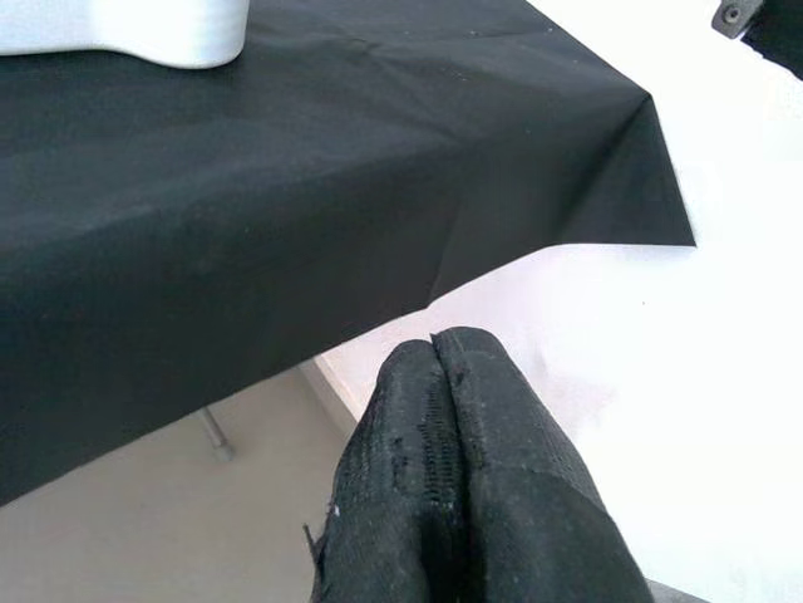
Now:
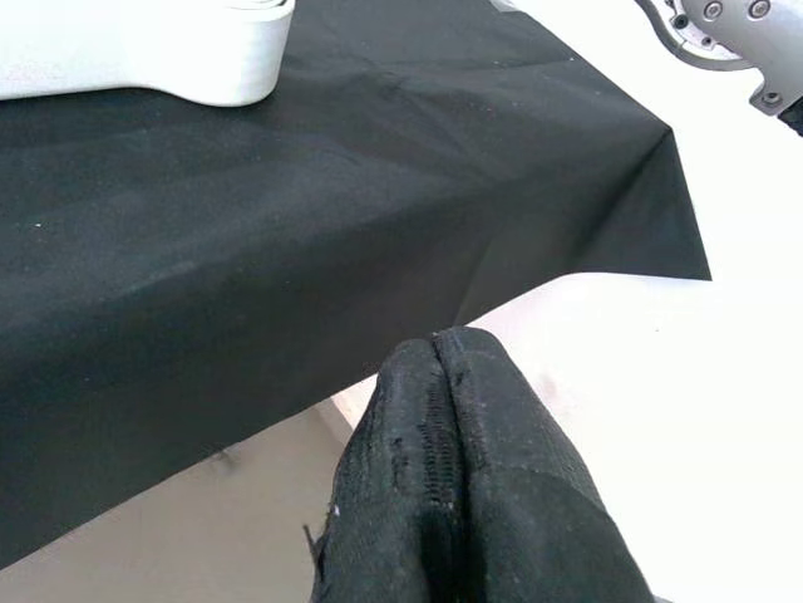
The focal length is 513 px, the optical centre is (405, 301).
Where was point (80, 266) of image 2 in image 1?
[37, 209]
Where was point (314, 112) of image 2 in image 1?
[280, 75]
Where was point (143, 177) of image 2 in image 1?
[104, 130]
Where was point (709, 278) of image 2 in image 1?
[694, 245]
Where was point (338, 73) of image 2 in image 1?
[307, 40]
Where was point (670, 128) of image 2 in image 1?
[649, 94]
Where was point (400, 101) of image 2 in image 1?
[370, 66]
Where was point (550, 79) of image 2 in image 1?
[525, 48]
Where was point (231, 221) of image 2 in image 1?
[190, 172]
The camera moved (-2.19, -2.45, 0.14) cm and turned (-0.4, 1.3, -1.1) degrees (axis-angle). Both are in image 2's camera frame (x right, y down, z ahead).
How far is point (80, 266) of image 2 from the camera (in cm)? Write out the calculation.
In image 1: (37, 209)
Lens distortion: small
Without the rotation = (37, 209) rotated by (0.4, -1.3, 1.1) degrees = (20, 196)
Shift in y = 196 − 266 = -70 px
Pixels from centre = 196 − 301 = -105 px
Depth = (focal length × move down − pixels from centre × move ahead) / shift = (513 × (-2.45) − (-105) × 0.14) / (-70) = (-1256.85 − (-14.7)) / (-70) = -1242.15 / (-70) = 17.7 cm
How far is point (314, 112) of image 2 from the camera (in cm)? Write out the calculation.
In image 1: (280, 75)
Lens distortion: small
Without the rotation = (280, 75) rotated by (0.4, -1.3, 1.1) degrees = (272, 67)
Shift in y = 67 − 112 = -45 px
Pixels from centre = 67 − 301 = -234 px
Depth = (focal length × move down − pixels from centre × move ahead) / shift = (513 × (-2.45) − (-234) × 0.14) / (-45) = (-1256.85 − (-32.76)) / (-45) = -1224.09 / (-45) = 27.2 cm
